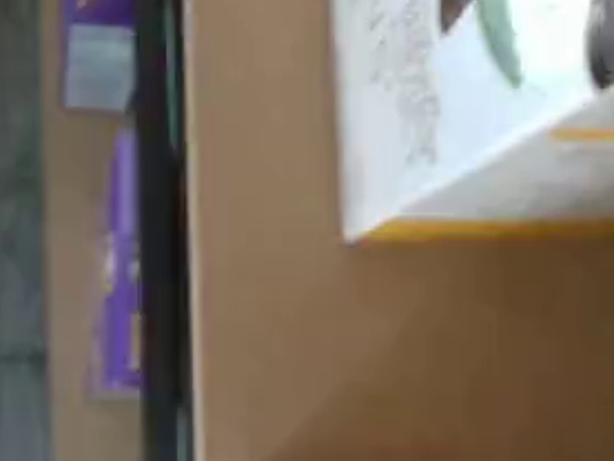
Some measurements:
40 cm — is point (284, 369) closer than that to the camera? yep
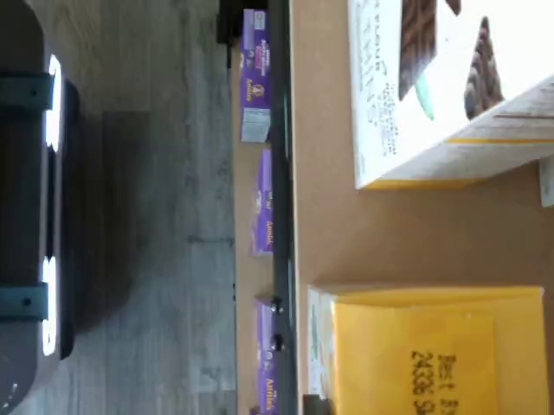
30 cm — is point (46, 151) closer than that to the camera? nope
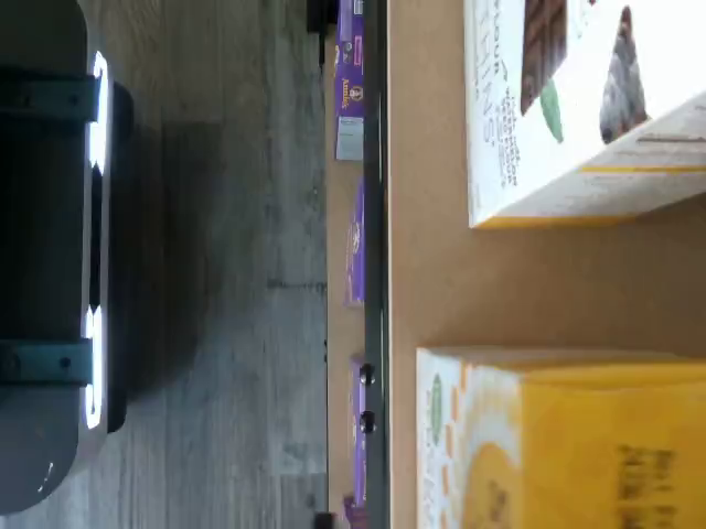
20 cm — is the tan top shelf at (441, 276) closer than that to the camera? nope
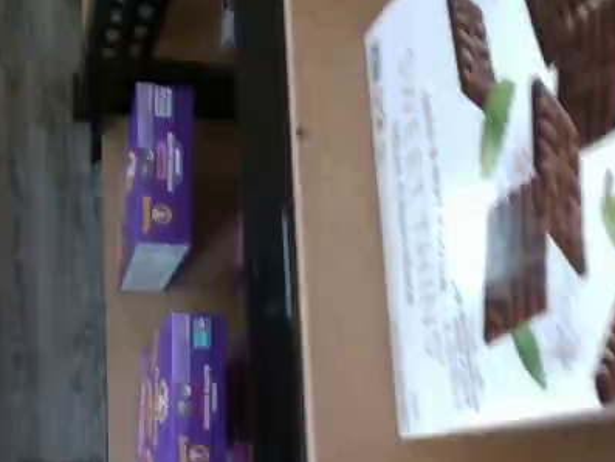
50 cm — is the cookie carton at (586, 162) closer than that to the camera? yep
